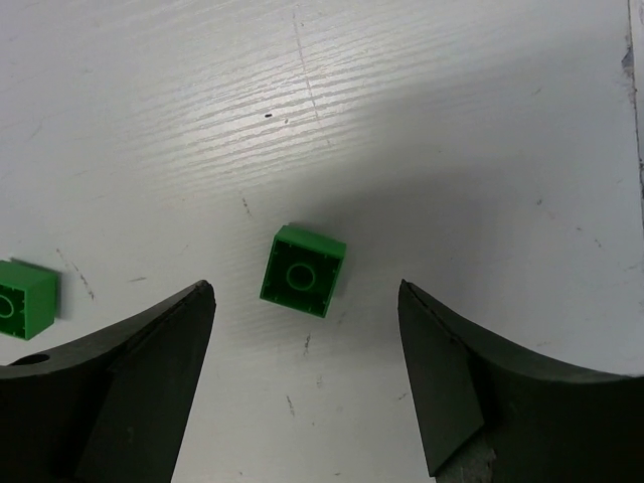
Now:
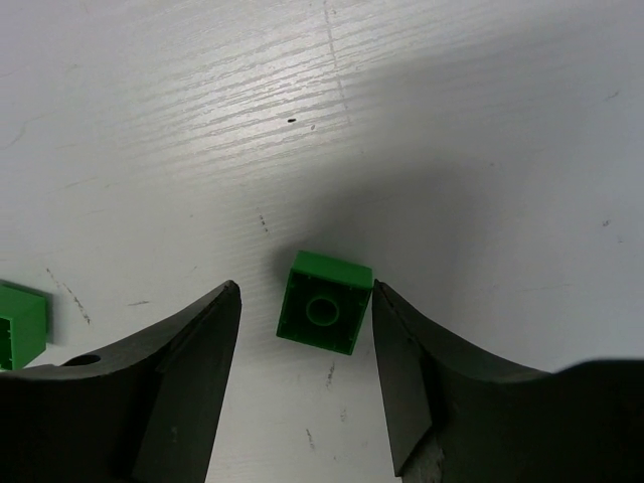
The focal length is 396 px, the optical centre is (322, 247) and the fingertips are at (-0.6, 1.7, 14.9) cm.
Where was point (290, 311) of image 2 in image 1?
[273, 275]
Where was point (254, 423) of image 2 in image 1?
[238, 391]
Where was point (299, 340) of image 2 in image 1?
[279, 302]
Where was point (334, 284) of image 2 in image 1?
[311, 252]
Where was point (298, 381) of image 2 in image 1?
[277, 351]
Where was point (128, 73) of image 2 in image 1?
[130, 77]
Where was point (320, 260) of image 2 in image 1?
[300, 232]
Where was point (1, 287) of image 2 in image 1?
[17, 265]
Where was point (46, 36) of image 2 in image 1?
[63, 46]
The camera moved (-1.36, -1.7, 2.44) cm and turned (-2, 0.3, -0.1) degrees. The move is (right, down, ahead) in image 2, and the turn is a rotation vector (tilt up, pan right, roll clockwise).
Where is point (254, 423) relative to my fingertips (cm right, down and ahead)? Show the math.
In image 1: (238, 391)
Lens distortion: small
With the camera's turn undone = (238, 391) rotated by (2, -0.3, 0.1) degrees = (237, 376)
Disparity in y = 376 - 423 = -47 px
Pixels from centre = 376 - 247 = 129 px
Depth = (focal length * move down - pixels from centre * move ahead) / disparity = (396 * (-1.7) - 129 * 2.44) / (-47) = (-673.2 - 314.76) / (-47) = -987.96 / (-47) = 21.0 cm
Right of the camera = (x - centre x) * depth / focal length = (254 - 322) * 21.0 / 396 = -3.6 cm
Down from the camera = (y - centre y) * depth / focal length = (423 - 247) * 21.0 / 396 = 9.3 cm
From the fingertips = (right, down, depth) - fingertips = (-3.6, 9.3, 21.0) - (-0.6, 1.7, 14.9) = (-3.0, 7.6, 6.1) cm
Between the fingers? no
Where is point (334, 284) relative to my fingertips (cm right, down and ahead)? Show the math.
In image 1: (311, 252)
Lens distortion: small
With the camera's turn undone = (311, 252) rotated by (2, -0.3, 0.1) degrees = (309, 238)
Disparity in y = 238 - 284 = -46 px
Pixels from centre = 238 - 247 = -9 px
Depth = (focal length * move down - pixels from centre * move ahead) / disparity = (396 * (-1.7) - (-9) * 2.44) / (-46) = (-673.2 - (-21.96)) / (-46) = -651.24 / (-46) = 14.2 cm
Right of the camera = (x - centre x) * depth / focal length = (334 - 322) * 14.2 / 396 = 0.4 cm
Down from the camera = (y - centre y) * depth / focal length = (284 - 247) * 14.2 / 396 = 1.3 cm
From the fingertips = (right, down, depth) - fingertips = (0.4, 1.3, 14.2) - (-0.6, 1.7, 14.9) = (1.0, -0.4, -0.7) cm
Between the fingers? yes
